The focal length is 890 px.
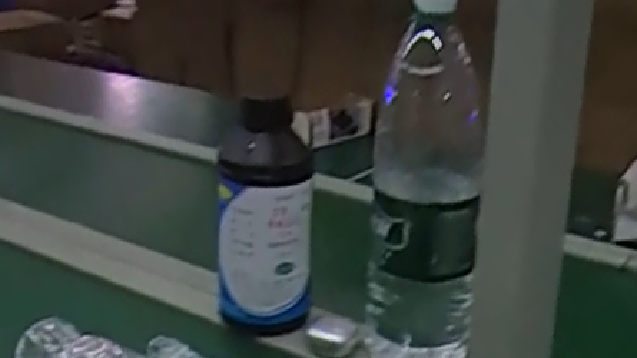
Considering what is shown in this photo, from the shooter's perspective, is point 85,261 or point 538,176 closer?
point 538,176

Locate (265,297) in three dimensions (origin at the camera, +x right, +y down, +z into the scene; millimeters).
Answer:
(-48, 107, 809)

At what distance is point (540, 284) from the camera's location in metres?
0.700

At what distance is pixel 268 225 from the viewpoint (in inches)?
30.71

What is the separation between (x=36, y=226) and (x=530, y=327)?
618mm

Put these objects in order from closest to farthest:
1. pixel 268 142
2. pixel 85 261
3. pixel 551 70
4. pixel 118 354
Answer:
pixel 551 70 → pixel 118 354 → pixel 268 142 → pixel 85 261

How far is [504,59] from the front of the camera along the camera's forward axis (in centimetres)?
60.9

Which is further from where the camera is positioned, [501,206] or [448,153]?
[448,153]

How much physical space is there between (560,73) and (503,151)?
0.221 ft

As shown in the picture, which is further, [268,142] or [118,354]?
[268,142]

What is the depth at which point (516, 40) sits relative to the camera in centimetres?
60.0

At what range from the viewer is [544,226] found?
0.678 m

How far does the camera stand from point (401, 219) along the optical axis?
2.315 ft

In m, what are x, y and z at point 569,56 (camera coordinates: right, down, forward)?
(0.172, -0.084, 0.620)

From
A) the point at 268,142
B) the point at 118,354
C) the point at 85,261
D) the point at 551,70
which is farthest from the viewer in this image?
the point at 85,261

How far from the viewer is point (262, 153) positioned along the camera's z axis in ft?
2.543

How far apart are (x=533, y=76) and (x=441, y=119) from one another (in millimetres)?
111

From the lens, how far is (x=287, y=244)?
78.6 cm

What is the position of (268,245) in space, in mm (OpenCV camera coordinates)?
(-44, 59, 787)

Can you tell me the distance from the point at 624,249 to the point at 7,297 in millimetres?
813

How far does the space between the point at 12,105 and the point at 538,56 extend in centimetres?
139.6

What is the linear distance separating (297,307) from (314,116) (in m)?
0.538

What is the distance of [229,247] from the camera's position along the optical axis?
79.0 cm
